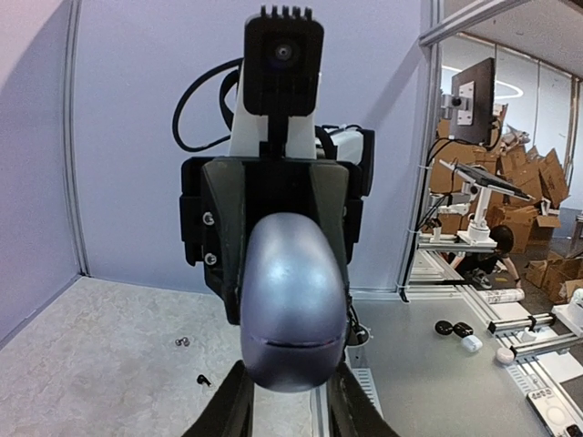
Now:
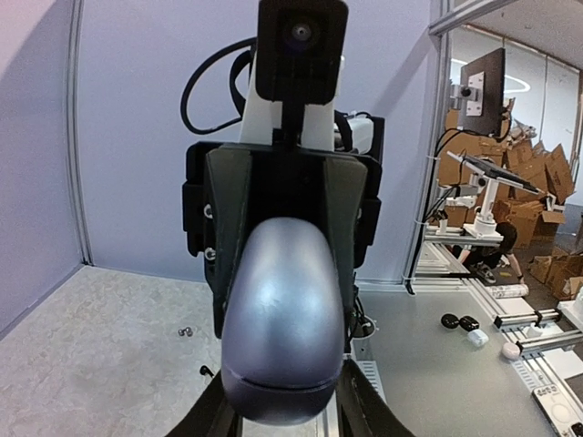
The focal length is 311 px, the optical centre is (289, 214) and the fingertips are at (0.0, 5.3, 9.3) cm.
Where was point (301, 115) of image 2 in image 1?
[286, 126]
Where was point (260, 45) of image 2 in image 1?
[246, 66]
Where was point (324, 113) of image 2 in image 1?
[306, 124]
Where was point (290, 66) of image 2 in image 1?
[274, 83]
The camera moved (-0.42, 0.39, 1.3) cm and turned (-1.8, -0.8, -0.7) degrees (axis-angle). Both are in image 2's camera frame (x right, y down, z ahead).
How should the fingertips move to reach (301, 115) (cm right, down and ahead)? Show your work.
Match in image 1: (286, 126)
Lens distortion: too large to triangulate
Depth ≈ 14.9 cm
Right of the camera ≈ 0.6 cm
Down from the camera ≈ -4.9 cm
From the fingertips = (right, down, depth) - fingertips = (0.6, -4.9, 14.9) - (0.0, 5.3, 9.3) = (0.6, -10.2, 5.6) cm
Is that point where the fingertips would close? no
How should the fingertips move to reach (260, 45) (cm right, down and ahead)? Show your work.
Match in image 1: (246, 66)
Lens distortion: too large to triangulate
Depth ≈ 11.6 cm
Right of the camera ≈ -1.2 cm
Down from the camera ≈ -7.0 cm
From the fingertips = (right, down, depth) - fingertips = (-1.2, -7.0, 11.6) - (0.0, 5.3, 9.3) = (-1.2, -12.3, 2.3) cm
Is that point where the fingertips would close? no
